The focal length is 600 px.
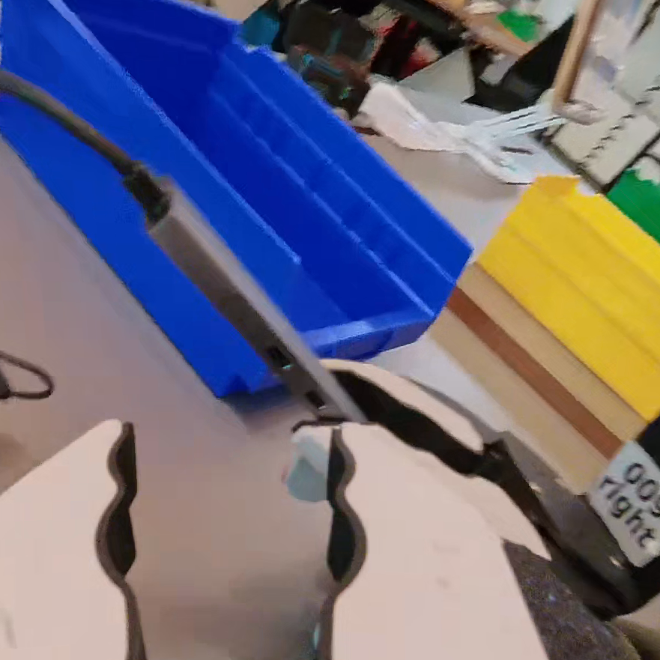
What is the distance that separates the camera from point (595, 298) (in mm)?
713

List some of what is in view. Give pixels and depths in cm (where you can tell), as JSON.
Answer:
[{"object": "hub", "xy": [217, 297], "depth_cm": 14.0}, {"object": "blue bin", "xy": [217, 150]}]

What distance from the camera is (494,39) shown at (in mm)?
4213

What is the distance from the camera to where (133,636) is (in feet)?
0.216

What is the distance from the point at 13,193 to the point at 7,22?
97mm

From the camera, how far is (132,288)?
380mm

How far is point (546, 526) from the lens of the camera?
8.21 inches

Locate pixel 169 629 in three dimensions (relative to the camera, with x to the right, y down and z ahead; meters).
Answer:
(-0.066, 0.123, 0.222)

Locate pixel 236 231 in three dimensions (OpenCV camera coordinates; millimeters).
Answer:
(-49, -44, 315)

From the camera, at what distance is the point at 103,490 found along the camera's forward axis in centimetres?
9.4

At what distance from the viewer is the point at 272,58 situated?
539 millimetres

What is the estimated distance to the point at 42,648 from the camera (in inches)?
2.46
